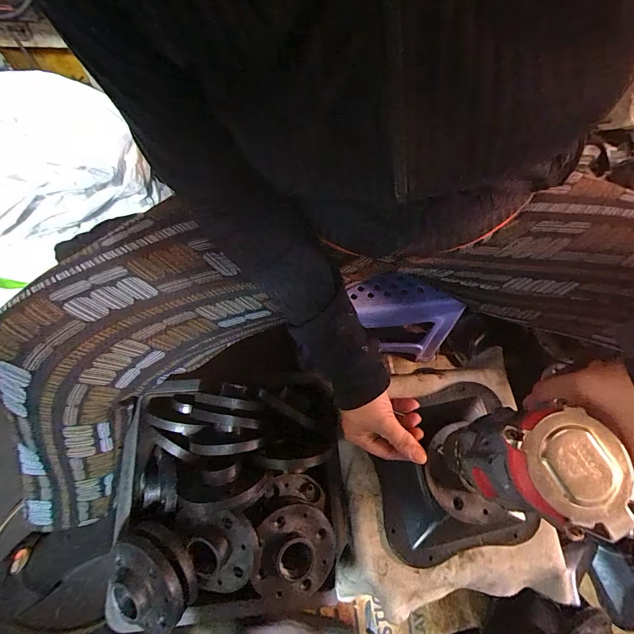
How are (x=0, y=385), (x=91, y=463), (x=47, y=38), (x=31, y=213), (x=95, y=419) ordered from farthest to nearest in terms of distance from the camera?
(x=47, y=38)
(x=31, y=213)
(x=91, y=463)
(x=95, y=419)
(x=0, y=385)

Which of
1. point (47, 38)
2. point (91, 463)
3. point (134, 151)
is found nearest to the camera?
point (91, 463)

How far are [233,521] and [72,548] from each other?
39.6 centimetres

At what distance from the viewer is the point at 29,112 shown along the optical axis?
0.741m

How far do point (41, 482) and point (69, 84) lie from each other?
0.940 meters

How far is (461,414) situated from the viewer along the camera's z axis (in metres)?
0.453

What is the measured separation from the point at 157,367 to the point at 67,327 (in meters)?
0.093

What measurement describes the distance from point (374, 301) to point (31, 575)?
2.219 feet

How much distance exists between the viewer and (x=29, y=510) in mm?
442

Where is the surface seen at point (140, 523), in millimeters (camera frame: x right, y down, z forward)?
(-194, 227, 387)

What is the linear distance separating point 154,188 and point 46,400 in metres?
0.620

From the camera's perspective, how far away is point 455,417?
1.486ft

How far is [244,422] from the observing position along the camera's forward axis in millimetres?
410

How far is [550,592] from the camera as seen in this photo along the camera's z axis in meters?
0.404

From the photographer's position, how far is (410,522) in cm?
41.2

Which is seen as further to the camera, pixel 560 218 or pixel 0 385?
pixel 560 218

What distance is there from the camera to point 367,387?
36.4 centimetres

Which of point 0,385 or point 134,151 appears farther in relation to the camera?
point 134,151

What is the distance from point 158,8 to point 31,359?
0.999 ft

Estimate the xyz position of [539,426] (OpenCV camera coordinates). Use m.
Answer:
(0.116, 0.057, 0.183)

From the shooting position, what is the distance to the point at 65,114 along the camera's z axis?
82.1 centimetres

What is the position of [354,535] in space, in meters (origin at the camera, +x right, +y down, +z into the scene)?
(0.044, 0.258, 0.415)

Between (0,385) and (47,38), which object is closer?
(0,385)
